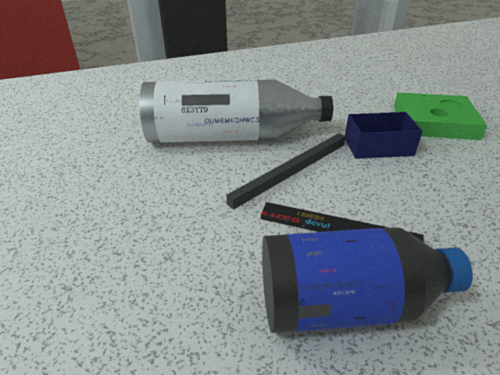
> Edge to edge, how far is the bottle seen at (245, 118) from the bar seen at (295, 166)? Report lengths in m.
approximately 0.017 meters
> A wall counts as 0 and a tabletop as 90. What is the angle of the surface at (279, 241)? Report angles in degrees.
approximately 73 degrees
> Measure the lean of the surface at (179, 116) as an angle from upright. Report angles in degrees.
approximately 18 degrees
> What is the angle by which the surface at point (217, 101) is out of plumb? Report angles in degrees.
approximately 43 degrees
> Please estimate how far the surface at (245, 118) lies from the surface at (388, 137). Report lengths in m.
approximately 0.157 meters
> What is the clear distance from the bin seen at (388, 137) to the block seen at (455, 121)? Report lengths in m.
approximately 0.005 meters
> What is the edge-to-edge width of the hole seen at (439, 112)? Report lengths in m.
approximately 0.021 meters
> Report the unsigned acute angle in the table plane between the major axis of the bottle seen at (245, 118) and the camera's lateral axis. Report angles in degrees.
approximately 3 degrees
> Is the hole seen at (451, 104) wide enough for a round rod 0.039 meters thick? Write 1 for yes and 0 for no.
0
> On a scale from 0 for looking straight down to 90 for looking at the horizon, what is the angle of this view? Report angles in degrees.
approximately 52 degrees
